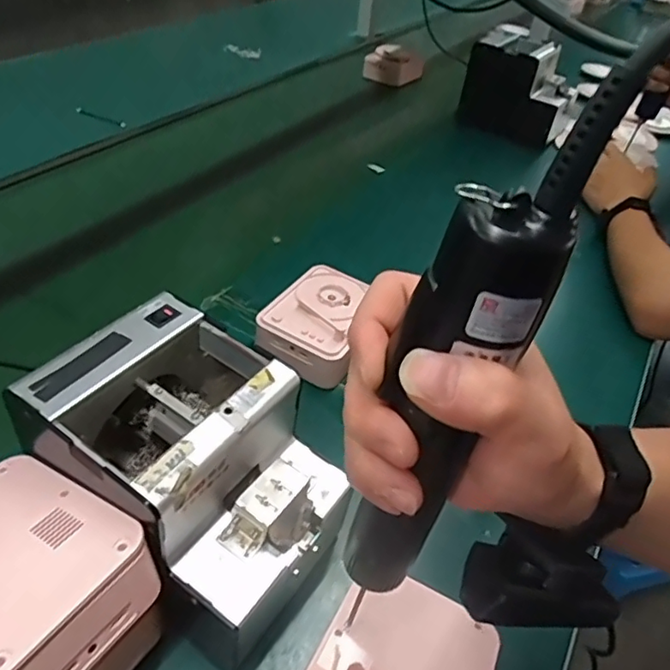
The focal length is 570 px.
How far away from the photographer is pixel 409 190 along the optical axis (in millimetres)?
1088

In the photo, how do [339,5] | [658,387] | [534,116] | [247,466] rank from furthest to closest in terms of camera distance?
1. [339,5]
2. [534,116]
3. [658,387]
4. [247,466]

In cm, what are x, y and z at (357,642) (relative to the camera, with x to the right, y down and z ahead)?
(1.4, 18.5, 34.5)

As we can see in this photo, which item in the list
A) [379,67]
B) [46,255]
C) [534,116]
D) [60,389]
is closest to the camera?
[60,389]

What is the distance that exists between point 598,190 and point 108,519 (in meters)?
0.909

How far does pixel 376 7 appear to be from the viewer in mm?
1442

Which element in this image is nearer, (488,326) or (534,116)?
(488,326)

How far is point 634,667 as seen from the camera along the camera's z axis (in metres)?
1.080

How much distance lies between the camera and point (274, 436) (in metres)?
0.407

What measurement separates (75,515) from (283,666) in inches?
6.76

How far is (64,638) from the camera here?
27.0 centimetres

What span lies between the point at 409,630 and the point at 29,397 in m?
0.265

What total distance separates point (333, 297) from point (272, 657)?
331mm

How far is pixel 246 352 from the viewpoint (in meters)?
0.384

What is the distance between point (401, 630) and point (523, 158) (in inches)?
38.13

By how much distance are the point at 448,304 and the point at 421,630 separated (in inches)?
10.30

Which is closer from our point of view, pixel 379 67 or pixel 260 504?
pixel 260 504

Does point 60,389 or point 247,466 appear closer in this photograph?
point 60,389

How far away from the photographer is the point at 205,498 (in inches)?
14.24

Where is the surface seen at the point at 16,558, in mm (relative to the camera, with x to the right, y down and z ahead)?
(-164, 115, 296)

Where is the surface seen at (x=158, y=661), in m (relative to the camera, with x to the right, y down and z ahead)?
(-0.111, 0.205, 0.361)

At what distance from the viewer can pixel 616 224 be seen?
0.794m

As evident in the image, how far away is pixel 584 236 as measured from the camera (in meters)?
0.811
